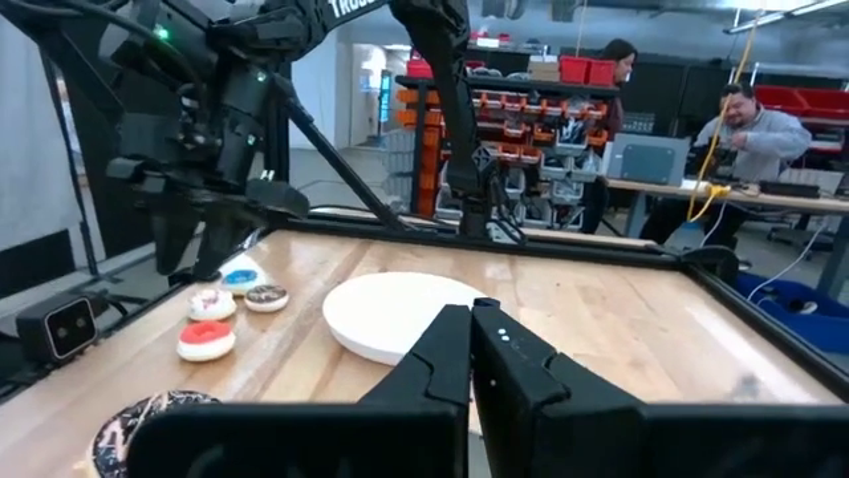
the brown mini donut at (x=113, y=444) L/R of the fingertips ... left
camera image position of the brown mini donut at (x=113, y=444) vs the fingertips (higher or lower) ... lower
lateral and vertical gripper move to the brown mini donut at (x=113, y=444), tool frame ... 20.3 cm left, then 15.3 cm down
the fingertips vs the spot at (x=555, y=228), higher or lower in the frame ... lower
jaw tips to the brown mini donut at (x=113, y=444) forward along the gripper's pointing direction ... 10.4 cm
